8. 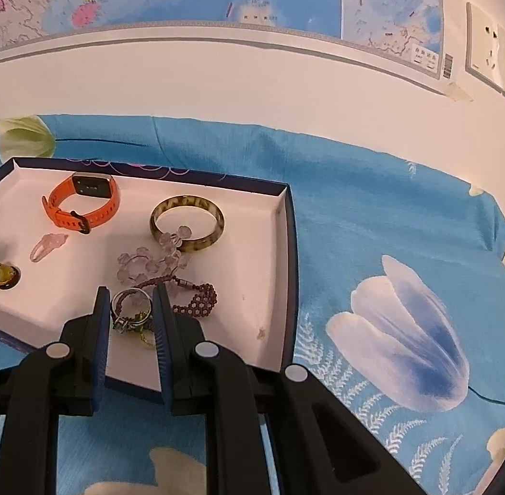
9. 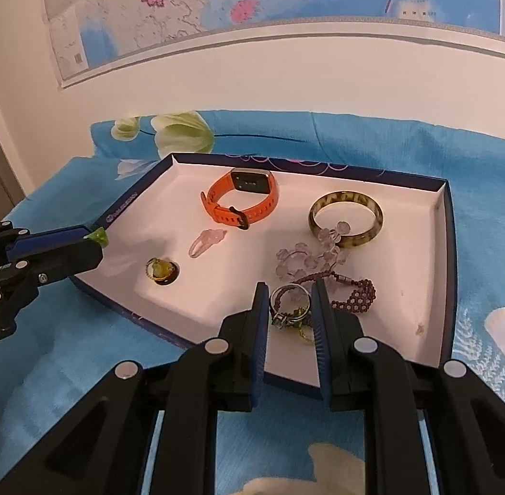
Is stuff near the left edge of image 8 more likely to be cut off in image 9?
no

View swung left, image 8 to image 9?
yes

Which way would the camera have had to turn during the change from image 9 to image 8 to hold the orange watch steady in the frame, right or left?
left

